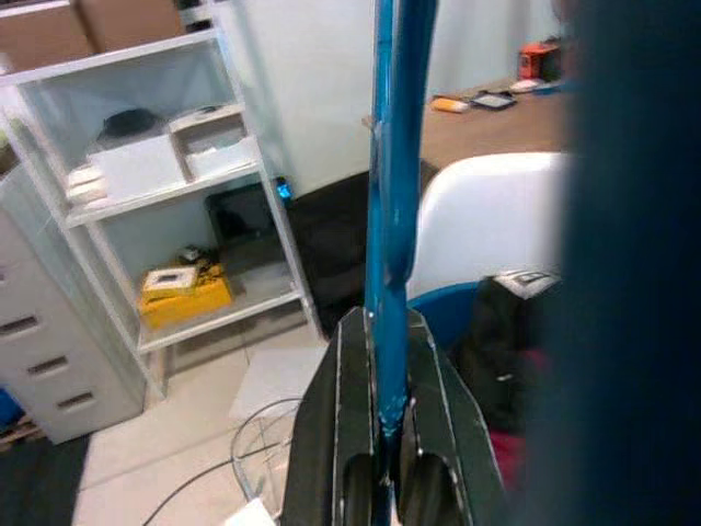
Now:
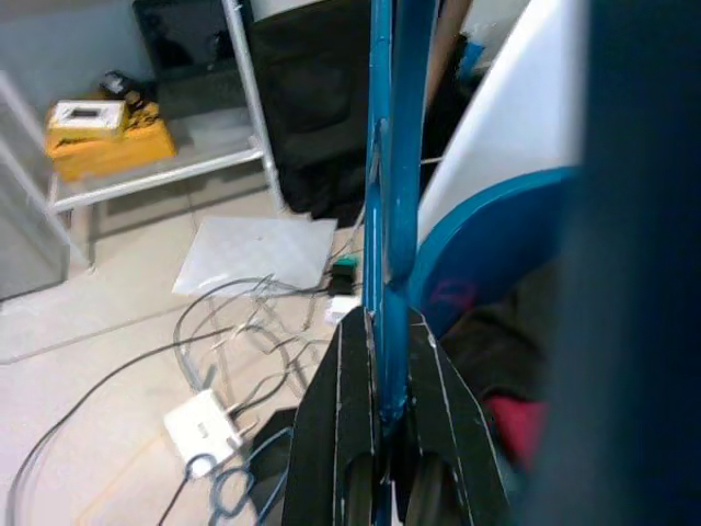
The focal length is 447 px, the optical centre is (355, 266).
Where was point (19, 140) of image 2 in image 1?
[119, 302]
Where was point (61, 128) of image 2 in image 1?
[150, 290]
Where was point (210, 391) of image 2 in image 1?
[260, 499]
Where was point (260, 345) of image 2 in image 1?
hidden
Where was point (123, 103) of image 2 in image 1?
[195, 267]
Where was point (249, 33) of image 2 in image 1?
[288, 208]
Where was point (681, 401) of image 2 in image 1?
on the gripper
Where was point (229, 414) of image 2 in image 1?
[277, 519]
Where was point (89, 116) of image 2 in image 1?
[170, 280]
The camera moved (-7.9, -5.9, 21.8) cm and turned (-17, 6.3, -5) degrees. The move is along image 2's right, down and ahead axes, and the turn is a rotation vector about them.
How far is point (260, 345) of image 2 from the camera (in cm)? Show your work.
Match in image 1: hidden, so can't triangulate
Estimated depth ≈ 95.6 cm
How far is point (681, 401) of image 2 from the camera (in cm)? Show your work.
Match in image 1: it moves with the camera, so can't triangulate
Estimated depth ≈ 6.1 cm
